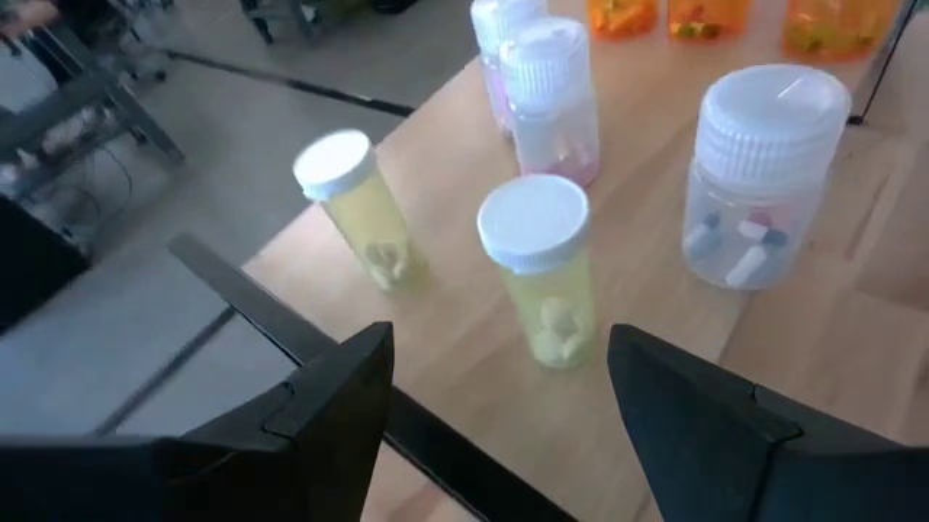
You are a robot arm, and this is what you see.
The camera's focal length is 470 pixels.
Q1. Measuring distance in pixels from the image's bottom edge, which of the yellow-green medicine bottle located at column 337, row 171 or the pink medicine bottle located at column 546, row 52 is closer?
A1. the yellow-green medicine bottle

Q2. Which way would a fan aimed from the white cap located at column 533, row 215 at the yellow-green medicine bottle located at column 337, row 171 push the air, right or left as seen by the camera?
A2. left

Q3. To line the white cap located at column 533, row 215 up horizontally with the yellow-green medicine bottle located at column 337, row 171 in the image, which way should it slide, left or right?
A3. left

